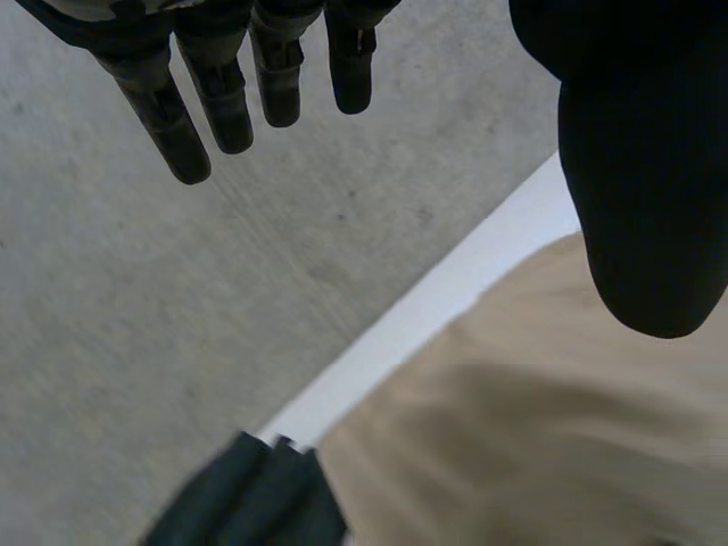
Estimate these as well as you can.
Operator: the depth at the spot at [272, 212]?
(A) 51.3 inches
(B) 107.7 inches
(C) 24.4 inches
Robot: (C)
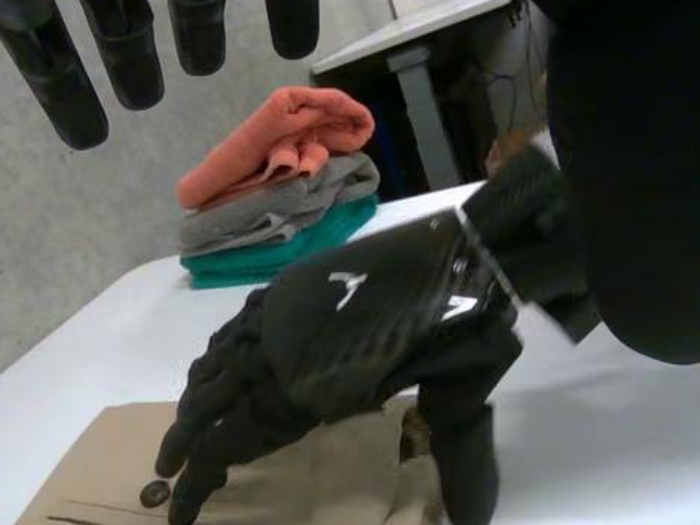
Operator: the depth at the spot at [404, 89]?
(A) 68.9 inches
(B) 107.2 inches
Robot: (A)
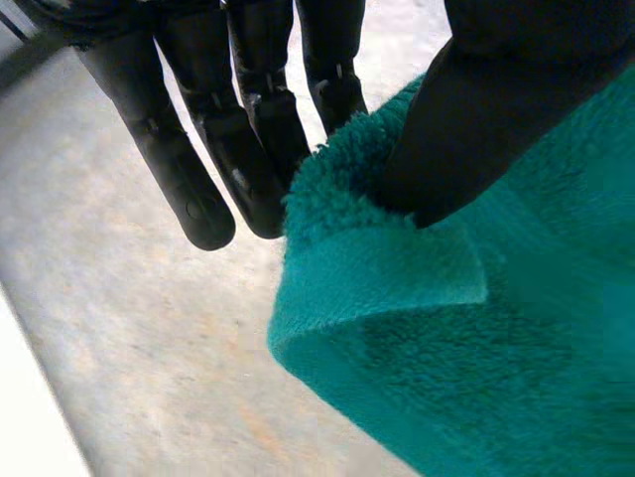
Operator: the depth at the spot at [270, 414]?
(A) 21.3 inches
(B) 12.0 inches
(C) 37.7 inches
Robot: (A)
